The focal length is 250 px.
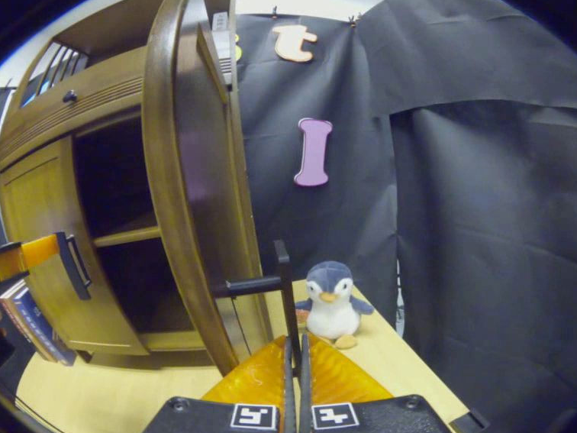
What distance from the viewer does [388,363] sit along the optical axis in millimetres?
320

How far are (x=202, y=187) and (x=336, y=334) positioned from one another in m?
0.412

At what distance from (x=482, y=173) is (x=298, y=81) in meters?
0.816

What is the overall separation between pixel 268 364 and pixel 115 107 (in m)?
0.369

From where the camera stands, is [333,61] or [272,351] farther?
[333,61]

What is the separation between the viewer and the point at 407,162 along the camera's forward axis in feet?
2.528

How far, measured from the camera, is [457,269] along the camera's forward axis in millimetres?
555

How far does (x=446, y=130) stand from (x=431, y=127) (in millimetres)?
59

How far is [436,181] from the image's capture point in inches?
24.27

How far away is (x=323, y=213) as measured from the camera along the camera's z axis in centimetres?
96.2

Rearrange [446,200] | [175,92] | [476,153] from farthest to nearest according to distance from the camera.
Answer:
[446,200], [476,153], [175,92]

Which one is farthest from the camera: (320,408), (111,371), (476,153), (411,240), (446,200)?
(411,240)

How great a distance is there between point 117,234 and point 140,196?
1.158ft

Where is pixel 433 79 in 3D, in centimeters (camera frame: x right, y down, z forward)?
(42.4, -48.6, 53.3)

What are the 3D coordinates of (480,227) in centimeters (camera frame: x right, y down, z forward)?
(48.3, 1.5, 48.0)

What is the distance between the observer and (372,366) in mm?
321

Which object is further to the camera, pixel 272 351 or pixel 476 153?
pixel 476 153

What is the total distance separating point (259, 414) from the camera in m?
0.054

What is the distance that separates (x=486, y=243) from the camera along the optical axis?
18.16 inches

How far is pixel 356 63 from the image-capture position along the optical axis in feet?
3.059

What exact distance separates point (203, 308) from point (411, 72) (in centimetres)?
91.2

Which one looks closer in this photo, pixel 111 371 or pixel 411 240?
pixel 111 371

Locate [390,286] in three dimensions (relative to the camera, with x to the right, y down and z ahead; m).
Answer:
(0.449, 0.341, 0.965)
